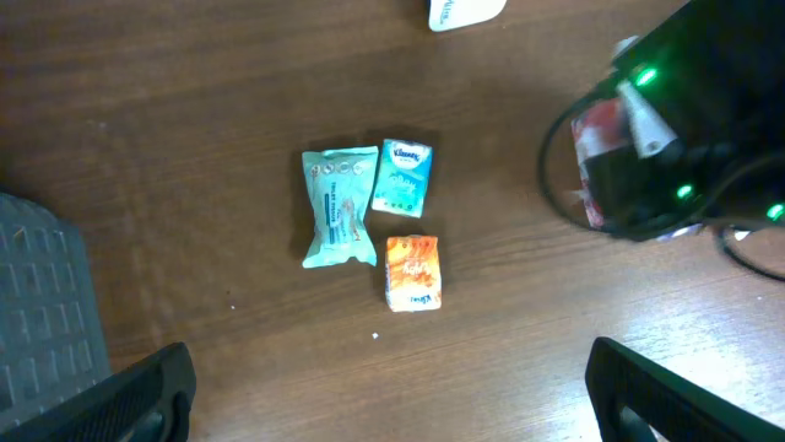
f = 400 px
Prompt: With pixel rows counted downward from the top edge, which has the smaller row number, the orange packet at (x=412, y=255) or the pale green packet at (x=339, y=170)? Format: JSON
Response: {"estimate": "the pale green packet"}

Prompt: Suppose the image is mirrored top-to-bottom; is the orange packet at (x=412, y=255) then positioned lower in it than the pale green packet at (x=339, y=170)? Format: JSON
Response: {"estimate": "no"}

